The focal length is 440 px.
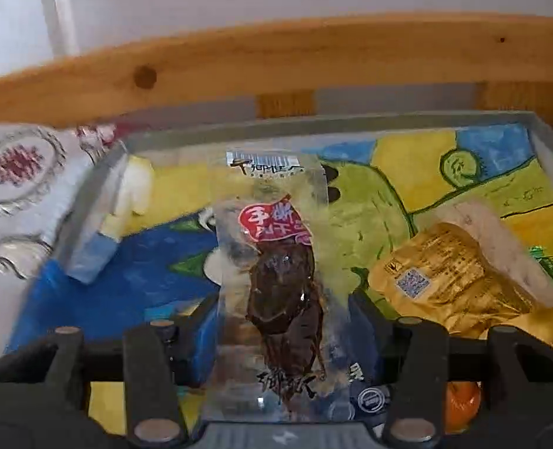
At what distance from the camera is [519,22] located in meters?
0.28

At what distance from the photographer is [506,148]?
1.030 ft

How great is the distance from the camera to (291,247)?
0.15m

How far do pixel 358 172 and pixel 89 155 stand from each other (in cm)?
20.2

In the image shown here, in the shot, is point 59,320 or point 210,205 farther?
point 210,205

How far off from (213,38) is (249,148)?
0.09m

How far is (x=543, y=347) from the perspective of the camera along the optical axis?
0.271 ft

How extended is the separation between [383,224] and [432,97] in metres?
0.12

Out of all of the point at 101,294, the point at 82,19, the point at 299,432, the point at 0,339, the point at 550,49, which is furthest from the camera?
the point at 82,19

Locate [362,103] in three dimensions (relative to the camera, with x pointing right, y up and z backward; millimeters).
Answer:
(67, 94, -325)

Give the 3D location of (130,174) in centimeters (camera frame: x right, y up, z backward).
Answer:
(-11.6, 3.9, -33.1)

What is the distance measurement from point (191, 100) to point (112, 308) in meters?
0.17

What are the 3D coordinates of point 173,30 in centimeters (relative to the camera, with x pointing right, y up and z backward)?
(-9.4, 17.4, -35.8)

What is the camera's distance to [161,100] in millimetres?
327

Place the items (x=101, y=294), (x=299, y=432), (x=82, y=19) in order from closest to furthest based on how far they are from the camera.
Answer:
1. (x=299, y=432)
2. (x=101, y=294)
3. (x=82, y=19)

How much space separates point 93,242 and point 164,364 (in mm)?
215

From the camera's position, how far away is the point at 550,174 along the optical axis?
0.29m

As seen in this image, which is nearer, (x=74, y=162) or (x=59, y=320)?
(x=59, y=320)

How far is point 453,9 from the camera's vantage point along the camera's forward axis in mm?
336

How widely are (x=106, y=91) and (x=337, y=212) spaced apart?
0.677ft

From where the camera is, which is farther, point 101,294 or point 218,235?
point 218,235

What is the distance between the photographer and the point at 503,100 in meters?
0.32

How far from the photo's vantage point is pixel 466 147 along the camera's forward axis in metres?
0.32
